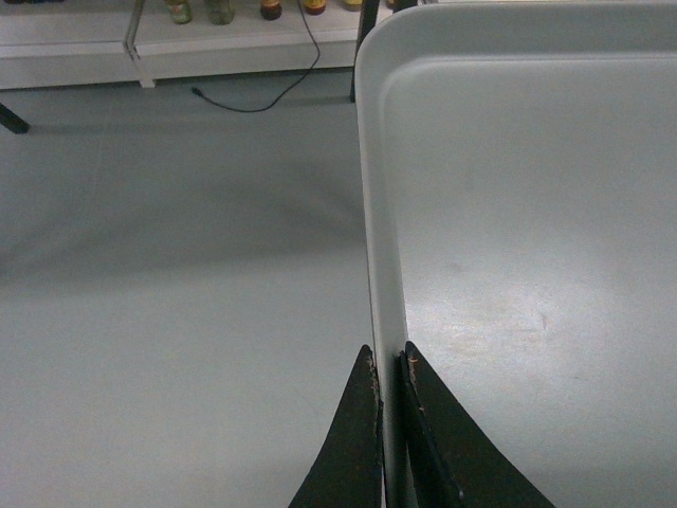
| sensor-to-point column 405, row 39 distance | 146 millimeters |
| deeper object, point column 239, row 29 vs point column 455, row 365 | point column 239, row 29 |
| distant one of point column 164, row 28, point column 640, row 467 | point column 164, row 28 |
